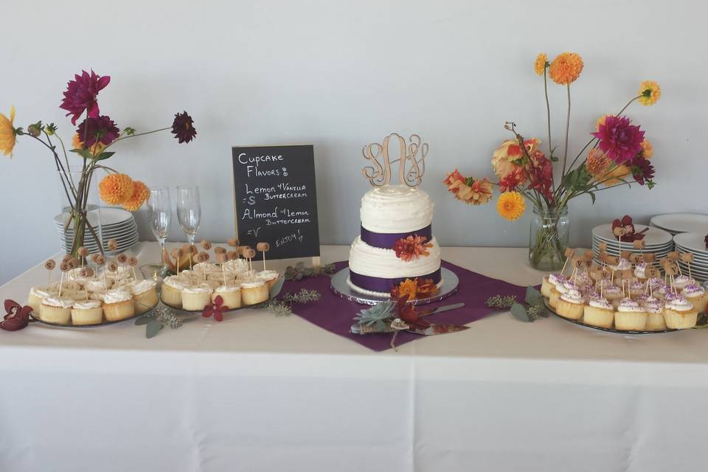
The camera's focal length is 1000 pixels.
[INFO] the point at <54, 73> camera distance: 113 in
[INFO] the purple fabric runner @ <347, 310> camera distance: 95 in
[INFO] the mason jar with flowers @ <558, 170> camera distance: 112 in
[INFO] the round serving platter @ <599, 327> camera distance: 88 in
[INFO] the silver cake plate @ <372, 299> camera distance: 95 in
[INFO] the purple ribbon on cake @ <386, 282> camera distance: 95 in
